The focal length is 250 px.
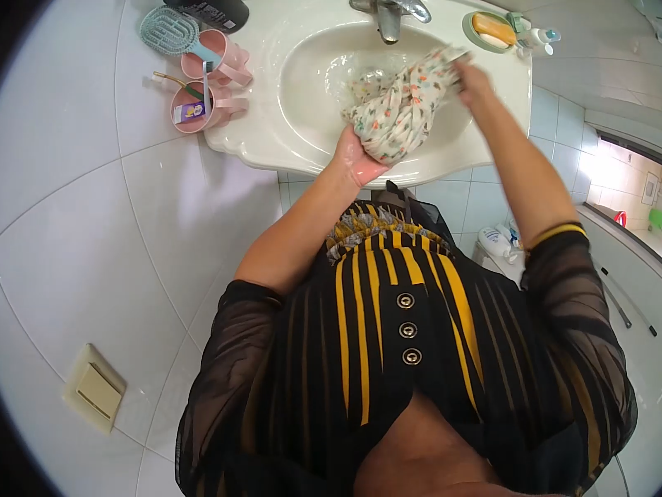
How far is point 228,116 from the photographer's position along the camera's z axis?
16.92 inches

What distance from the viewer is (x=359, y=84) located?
48.6 centimetres

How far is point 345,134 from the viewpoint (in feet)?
1.05

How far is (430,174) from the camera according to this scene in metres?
0.48

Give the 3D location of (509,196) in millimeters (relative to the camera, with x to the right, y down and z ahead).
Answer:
(240, -70, 276)

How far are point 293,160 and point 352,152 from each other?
0.663 feet

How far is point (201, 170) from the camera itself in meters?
0.49

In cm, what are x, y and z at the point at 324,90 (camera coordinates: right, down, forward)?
(-2.3, -35.1, 48.7)

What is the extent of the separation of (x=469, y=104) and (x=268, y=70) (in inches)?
14.60

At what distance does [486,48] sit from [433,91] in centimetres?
27.3

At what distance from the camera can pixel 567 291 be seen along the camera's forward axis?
15.5cm

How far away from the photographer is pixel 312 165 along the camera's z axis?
0.51 m

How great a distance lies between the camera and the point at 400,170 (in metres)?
0.48

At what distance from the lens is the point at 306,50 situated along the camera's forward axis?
1.281ft

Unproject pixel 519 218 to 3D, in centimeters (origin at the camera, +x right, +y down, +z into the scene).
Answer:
(24.7, -3.9, 26.7)
